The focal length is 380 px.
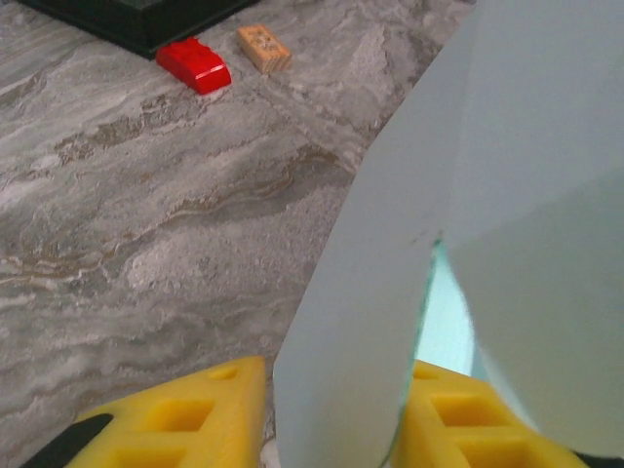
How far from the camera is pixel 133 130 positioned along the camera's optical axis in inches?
11.01

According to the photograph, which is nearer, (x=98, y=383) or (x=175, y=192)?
(x=98, y=383)

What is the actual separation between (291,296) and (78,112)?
21.9 centimetres

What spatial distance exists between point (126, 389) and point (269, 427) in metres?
0.068

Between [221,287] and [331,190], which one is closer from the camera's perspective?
[221,287]

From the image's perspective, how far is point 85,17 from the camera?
0.345 m

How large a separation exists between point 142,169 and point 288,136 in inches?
4.27

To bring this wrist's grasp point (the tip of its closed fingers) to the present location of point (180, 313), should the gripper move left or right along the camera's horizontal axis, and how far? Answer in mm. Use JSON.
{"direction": "left", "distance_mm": 72}

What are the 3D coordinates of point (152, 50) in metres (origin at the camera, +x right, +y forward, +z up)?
(-0.146, 0.338, 0.164)

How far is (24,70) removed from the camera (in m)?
0.306

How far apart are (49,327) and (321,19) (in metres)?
0.402

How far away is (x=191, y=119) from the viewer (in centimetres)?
29.6

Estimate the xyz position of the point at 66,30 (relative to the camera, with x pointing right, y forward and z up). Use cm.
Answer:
(-23.2, 35.1, 18.9)

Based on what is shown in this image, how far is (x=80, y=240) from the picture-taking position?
0.715 ft

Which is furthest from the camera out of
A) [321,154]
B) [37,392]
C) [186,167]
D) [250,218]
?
[321,154]

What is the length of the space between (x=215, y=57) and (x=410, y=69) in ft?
0.631

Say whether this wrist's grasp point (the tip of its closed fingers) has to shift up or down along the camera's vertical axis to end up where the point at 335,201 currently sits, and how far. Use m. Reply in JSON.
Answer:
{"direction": "up", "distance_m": 0.058}

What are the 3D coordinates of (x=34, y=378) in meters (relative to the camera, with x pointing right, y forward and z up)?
(-0.128, 0.172, -0.065)

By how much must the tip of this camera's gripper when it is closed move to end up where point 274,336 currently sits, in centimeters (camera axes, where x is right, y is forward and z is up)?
(-2.3, 10.5, -1.8)

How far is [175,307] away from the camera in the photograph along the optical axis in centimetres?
20.1

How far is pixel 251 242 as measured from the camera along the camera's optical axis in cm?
23.3

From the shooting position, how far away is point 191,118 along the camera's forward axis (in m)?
0.296

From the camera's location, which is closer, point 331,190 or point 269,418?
point 269,418

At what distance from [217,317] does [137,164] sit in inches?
5.09

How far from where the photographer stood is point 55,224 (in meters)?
0.222

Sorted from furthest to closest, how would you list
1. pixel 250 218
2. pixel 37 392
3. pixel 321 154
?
pixel 321 154 → pixel 250 218 → pixel 37 392

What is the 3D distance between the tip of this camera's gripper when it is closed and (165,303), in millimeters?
136
